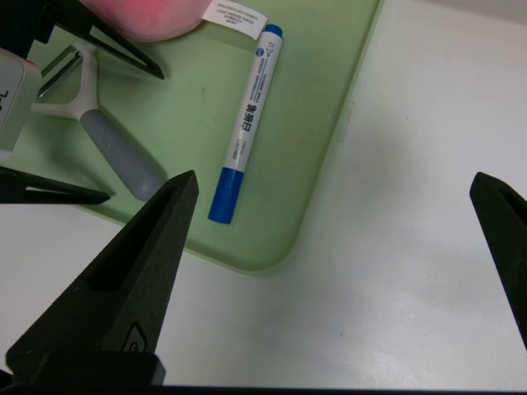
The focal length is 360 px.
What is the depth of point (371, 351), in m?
0.241
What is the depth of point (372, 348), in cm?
24.1
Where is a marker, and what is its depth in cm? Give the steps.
Position in the image: (270, 36)
Endpoints: (218, 221), (275, 25)
Size in pixels = √((275 − 218)² + (221 − 25)²) = 204 px
Physical size ≈ 14.3 cm
Distance = focal length × physical size / size in pixels = 360 × 14.3 / 204 = 25.2 cm
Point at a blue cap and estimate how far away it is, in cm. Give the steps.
Position in the image: (222, 209)
Endpoints: (218, 222), (233, 169)
Size in pixels = √((233 − 218)² + (222 − 169)²) = 55 px
Physical size ≈ 3.8 cm
Distance = focal length × physical size / size in pixels = 360 × 3.8 / 55 = 24.9 cm
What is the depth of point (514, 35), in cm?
24.6
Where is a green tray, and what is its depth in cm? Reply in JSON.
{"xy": [175, 111], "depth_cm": 27.1}
